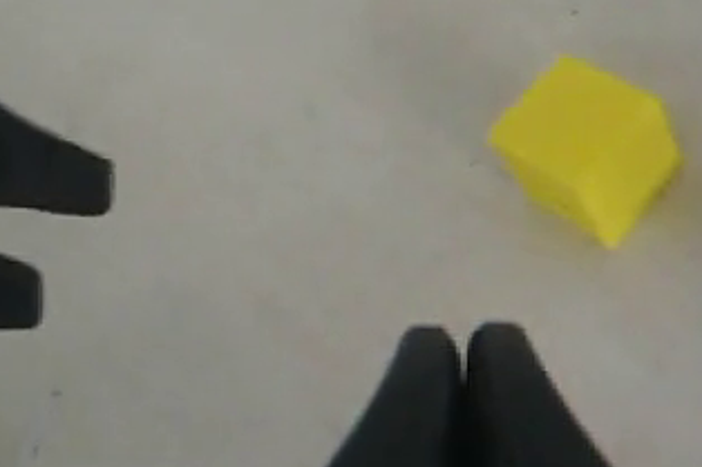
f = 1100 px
Q: Is the width of the bright yellow matte cube @ (586,139) shorter than 2 inches?
Options: No | Yes
A: No
Q: Horizontal centring check: should the bright yellow matte cube @ (586,139) move left or right, with the camera held still?
Options: left | right
A: left
